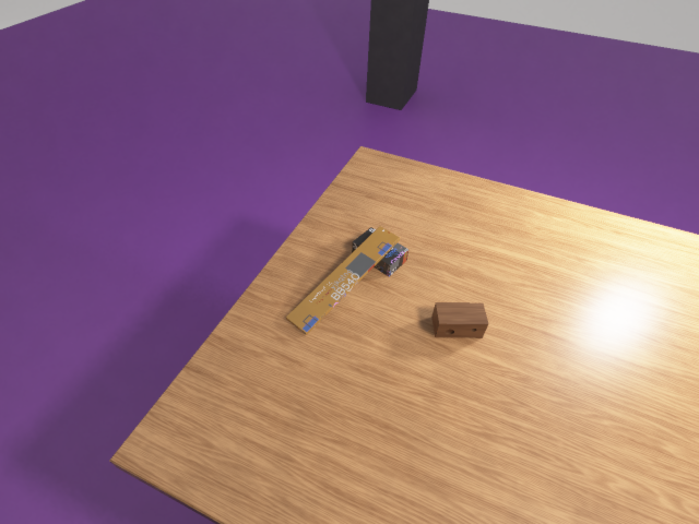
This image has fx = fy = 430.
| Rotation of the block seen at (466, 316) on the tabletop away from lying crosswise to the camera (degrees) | 0 |
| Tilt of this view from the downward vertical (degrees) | 43 |
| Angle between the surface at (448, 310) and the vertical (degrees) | 90 |
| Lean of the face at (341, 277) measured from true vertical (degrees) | 81 |
